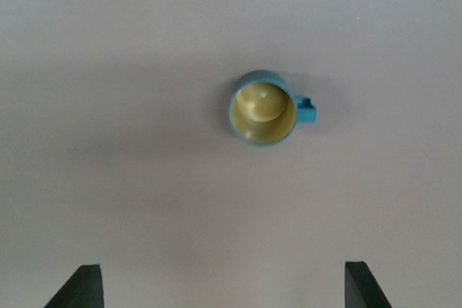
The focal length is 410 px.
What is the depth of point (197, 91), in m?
0.572
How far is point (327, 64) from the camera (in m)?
0.557
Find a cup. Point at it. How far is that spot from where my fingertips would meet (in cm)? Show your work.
Where the fingertips would meet: pixel (224, 270), depth ≈ 16.4 cm
Cup: pixel (263, 113), depth ≈ 57.1 cm
Ahead = object depth - fingertip depth = 57.1 - 16.4 = 40.7 cm
Right of the fingertips ≈ 2.8 cm
Down from the fingertips ≈ -7.0 cm
Distance = √(ahead² + right² + down²) = √(40.7² + 2.8² + (-7.0)²) = 41.4 cm
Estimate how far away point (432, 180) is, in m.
0.594
